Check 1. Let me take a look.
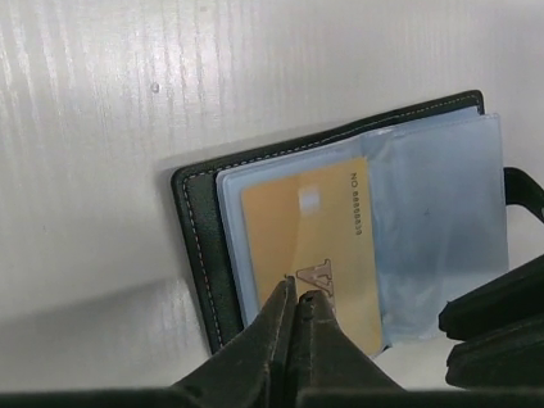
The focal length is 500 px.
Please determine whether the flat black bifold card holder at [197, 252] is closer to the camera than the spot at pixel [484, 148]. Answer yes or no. Yes
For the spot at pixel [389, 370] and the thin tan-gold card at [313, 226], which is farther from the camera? Farther: the spot at pixel [389, 370]
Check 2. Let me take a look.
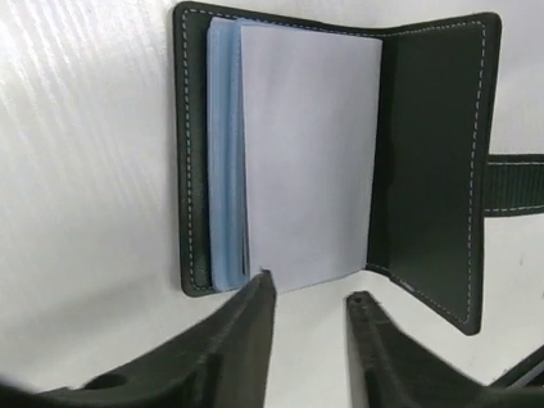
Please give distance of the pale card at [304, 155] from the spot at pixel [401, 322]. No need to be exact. 105 millimeters or so.
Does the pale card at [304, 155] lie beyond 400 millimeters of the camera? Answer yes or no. No
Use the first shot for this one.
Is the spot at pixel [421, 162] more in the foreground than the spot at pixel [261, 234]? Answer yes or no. No
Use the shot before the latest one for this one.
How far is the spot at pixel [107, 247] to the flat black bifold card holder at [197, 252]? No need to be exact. That's roughly 28 millimeters.
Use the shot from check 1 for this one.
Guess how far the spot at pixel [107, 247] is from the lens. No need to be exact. It's roughly 156 millimeters from the lens.
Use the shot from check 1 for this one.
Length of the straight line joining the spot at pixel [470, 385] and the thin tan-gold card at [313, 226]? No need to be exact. I get 76 millimeters.
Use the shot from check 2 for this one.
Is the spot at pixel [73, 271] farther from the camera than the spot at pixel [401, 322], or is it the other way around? I'd go with the spot at pixel [401, 322].
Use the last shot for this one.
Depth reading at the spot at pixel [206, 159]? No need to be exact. Approximately 183 millimeters.
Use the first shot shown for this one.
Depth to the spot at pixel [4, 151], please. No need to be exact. The spot at pixel [4, 151] sits about 141 millimeters away.
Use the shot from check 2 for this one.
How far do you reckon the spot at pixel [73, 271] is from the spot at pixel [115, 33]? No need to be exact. Somewhere around 79 millimeters.
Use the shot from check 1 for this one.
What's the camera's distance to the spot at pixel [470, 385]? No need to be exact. It's roughly 148 millimeters from the lens.
